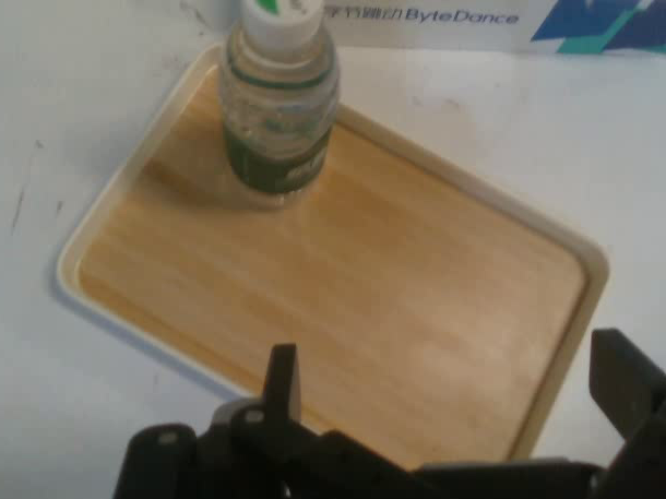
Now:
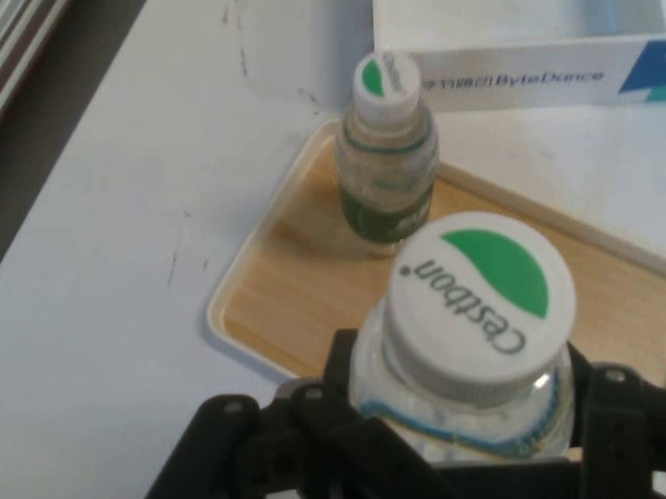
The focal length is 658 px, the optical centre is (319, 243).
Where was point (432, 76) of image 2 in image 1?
[336, 1]
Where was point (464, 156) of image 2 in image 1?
[366, 99]
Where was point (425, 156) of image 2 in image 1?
[323, 96]
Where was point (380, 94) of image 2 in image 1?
[274, 10]
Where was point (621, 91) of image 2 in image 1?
[534, 39]
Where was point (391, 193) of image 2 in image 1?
[282, 137]
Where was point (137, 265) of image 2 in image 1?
out of view
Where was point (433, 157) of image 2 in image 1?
[333, 98]
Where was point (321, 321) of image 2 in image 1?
[196, 279]
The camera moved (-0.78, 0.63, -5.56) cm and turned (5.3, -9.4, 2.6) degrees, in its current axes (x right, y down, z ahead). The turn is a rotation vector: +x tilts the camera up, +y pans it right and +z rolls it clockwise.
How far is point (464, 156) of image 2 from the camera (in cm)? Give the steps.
Match in image 1: (366, 99)
Lens distortion: small
With the camera's turn undone = (366, 99) rotated by (-5.3, 9.4, -2.6) degrees = (470, 155)
Disparity in x = 470 - 464 = 6 px, too small to triangulate
Depth ≈ 49.9 cm
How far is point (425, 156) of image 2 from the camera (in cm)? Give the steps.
Match in image 1: (323, 96)
Lens distortion: small
With the camera's turn undone = (323, 96) rotated by (-5.3, 9.4, -2.6) degrees = (426, 155)
Disparity in x = 426 - 425 = 1 px, too small to triangulate
Depth ≈ 35.3 cm
